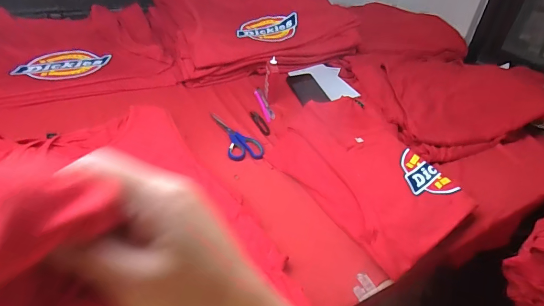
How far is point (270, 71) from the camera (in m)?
0.88
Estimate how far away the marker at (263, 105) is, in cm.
90.9
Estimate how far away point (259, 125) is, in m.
0.85
